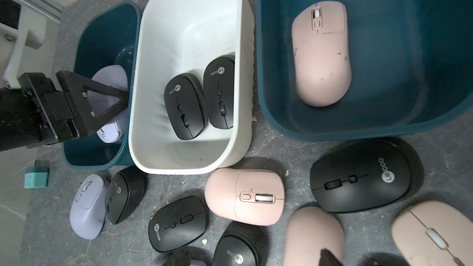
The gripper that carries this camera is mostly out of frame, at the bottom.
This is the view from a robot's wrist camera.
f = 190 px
quick check: the black mouse at (240, 257) left or right of the tool tip
left
sideways offset the white bin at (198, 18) vs gripper
9.3 centimetres left
How far is the pale pink oval mouse at (243, 193) displaced sideways from the gripper fingers?
1.5 centimetres left
